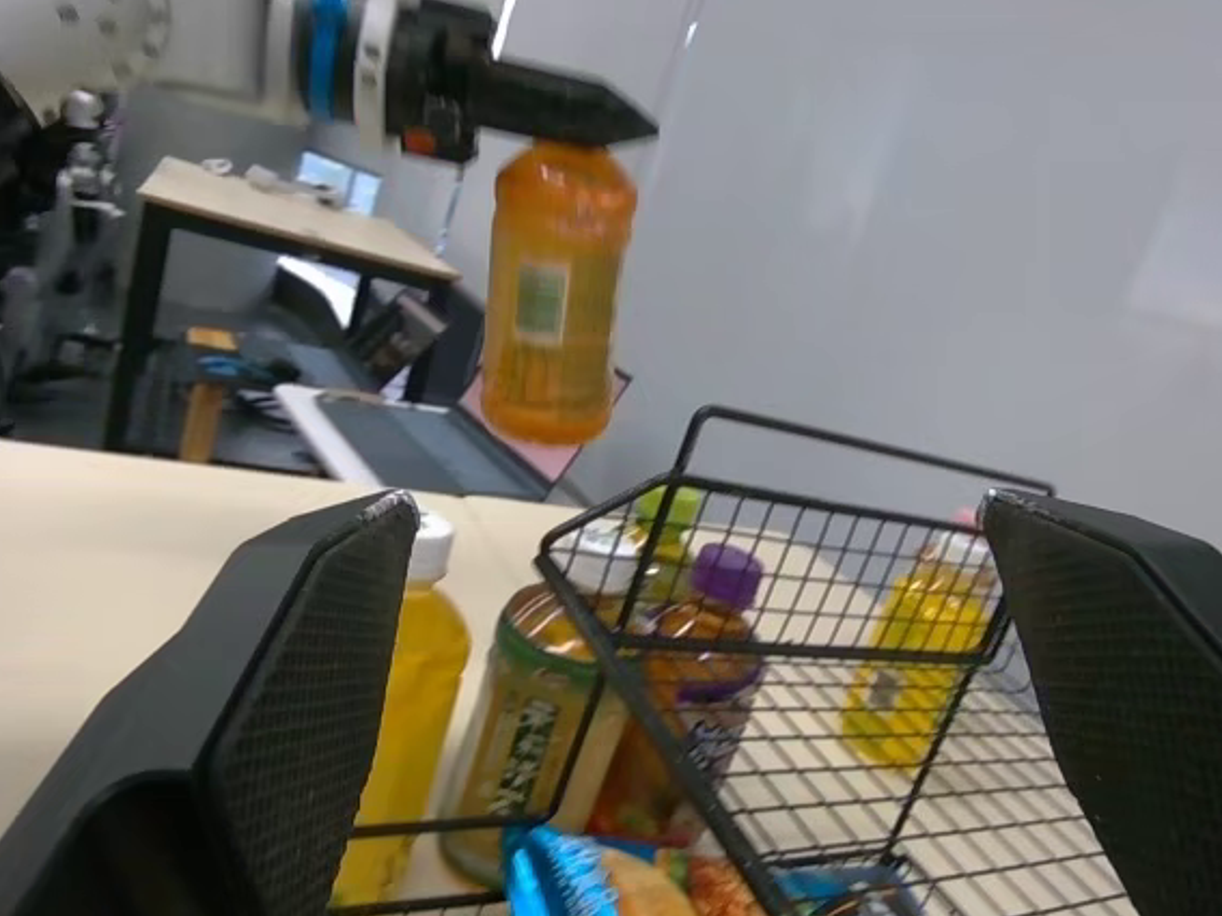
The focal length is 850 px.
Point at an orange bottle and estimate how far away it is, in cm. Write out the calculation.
Location: (565, 199)
Endpoints: (544, 442), (569, 146)
Size in pixels = √((569 - 544)² + (442 - 146)²) = 297 px
Physical size ≈ 11.8 cm
Depth = focal length × physical size / size in pixels = 850 × 11.8 / 297 = 33.8 cm
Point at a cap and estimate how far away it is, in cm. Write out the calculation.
Location: (729, 574)
Endpoints: (716, 600), (738, 549)
Size in pixels = √((738 - 716)² + (600 - 549)²) = 56 px
Physical size ≈ 2.4 cm
Depth = focal length × physical size / size in pixels = 850 × 2.4 / 56 = 36.4 cm
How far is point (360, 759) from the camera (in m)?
0.084
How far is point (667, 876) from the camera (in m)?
0.267
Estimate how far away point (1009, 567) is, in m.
0.099
